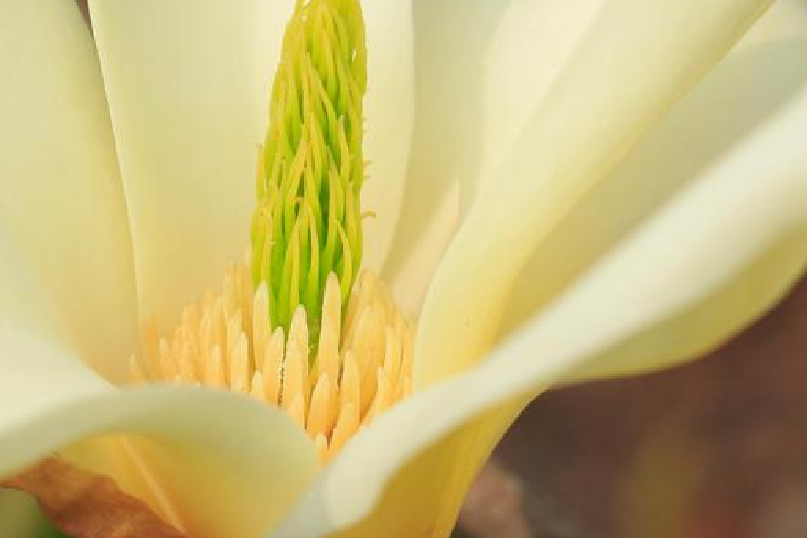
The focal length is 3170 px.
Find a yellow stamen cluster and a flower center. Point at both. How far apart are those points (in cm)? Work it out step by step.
Yellow stamen cluster: at (287, 356), depth ≈ 37.5 cm
Flower center: at (302, 252), depth ≈ 37.0 cm
Difference in the image plane ≈ 1.3 cm
Depth difference = 37.5 - 37.0 = 0.5 cm
Distance = sqrt(difference in the image plane^2 + depth difference^2) = sqrt(1.3^2 + 0.5^2) = 1.4 cm
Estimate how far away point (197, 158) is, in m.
0.390
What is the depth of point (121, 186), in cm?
38.8
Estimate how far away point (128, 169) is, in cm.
37.9
